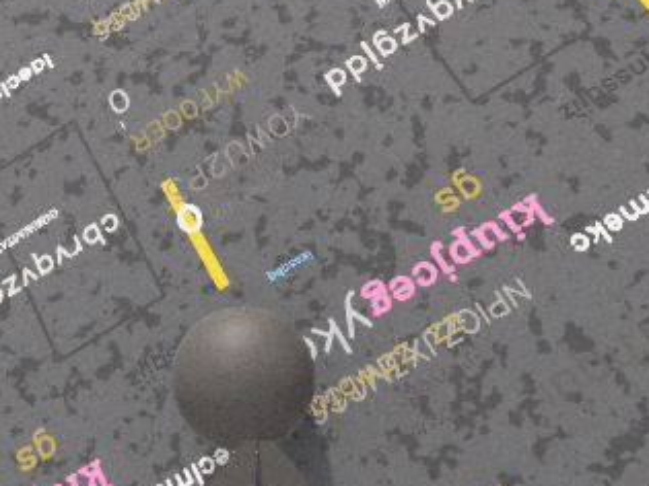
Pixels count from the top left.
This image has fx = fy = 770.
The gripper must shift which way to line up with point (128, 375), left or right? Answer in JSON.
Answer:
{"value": "left"}
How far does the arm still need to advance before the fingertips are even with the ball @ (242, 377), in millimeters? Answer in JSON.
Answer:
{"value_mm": 44}
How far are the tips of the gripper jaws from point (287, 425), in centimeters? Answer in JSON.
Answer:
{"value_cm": 5.2}
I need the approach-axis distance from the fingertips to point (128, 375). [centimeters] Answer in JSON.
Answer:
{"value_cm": 9.0}
